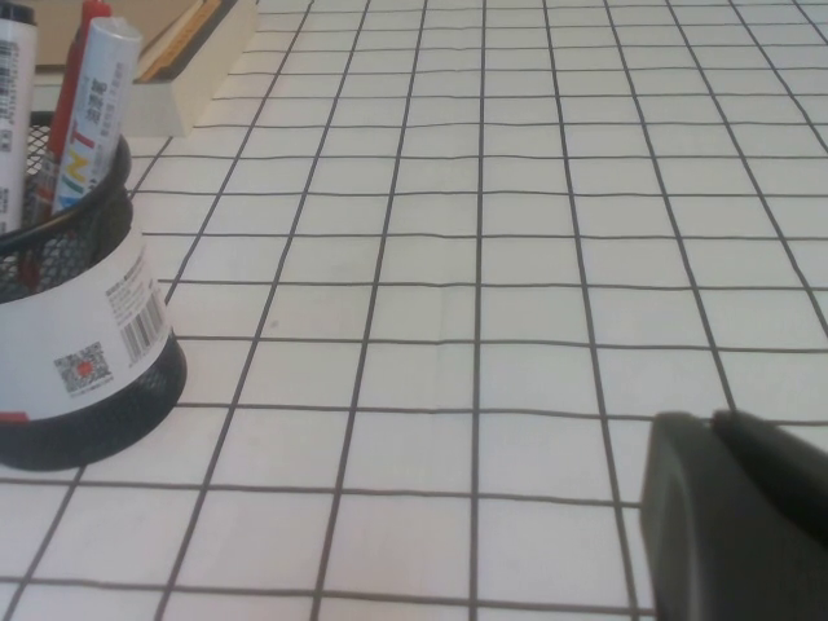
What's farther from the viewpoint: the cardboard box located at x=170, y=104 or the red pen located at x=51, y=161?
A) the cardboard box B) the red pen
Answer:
A)
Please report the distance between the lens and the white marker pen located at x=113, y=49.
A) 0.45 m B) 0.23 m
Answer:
B)
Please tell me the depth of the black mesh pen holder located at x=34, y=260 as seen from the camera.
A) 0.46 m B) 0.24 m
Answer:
B)
